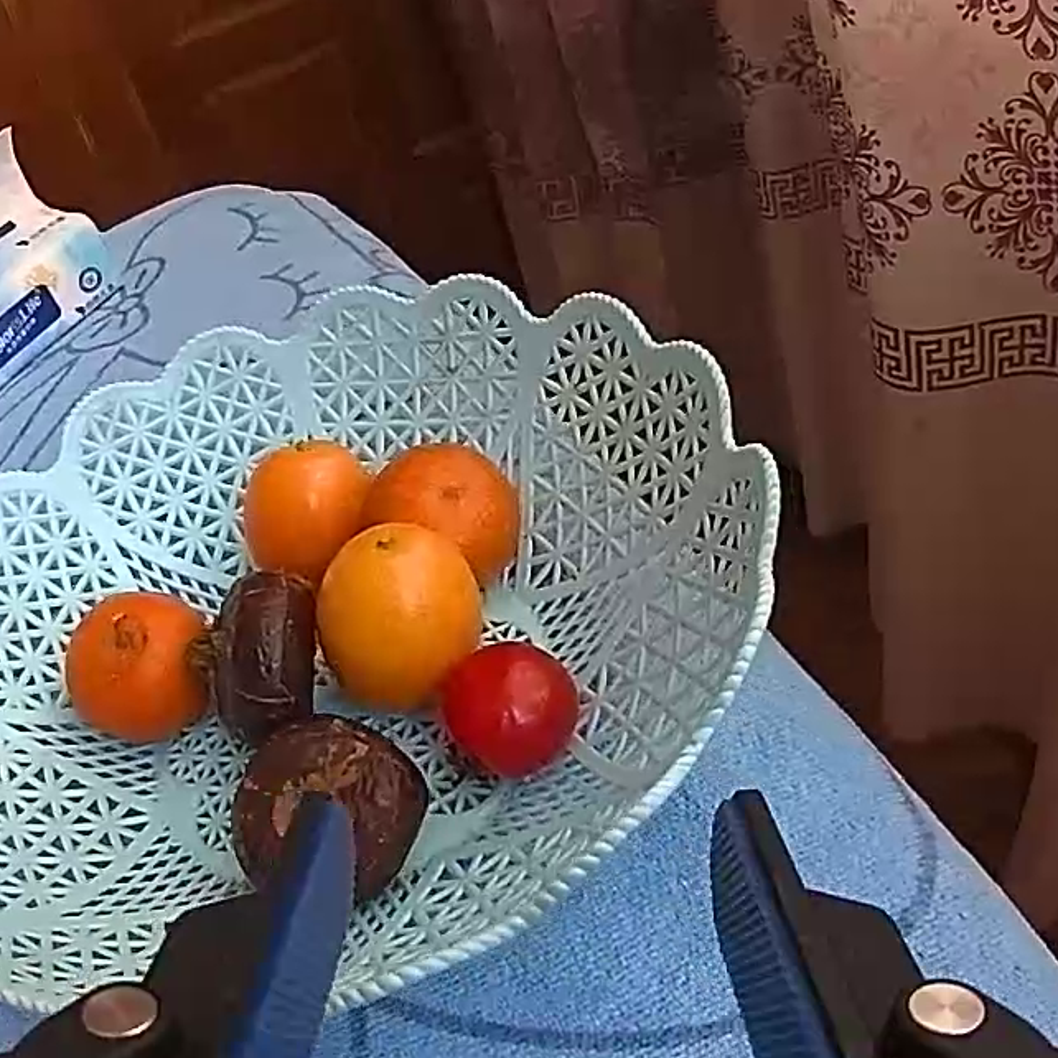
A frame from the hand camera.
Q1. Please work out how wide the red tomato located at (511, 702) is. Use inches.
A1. 1.1 inches

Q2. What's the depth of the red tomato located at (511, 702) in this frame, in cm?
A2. 20.5 centimetres

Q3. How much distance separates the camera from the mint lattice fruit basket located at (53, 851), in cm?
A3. 20.6 centimetres

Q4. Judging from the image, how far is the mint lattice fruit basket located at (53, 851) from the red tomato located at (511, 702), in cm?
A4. 11.0 centimetres

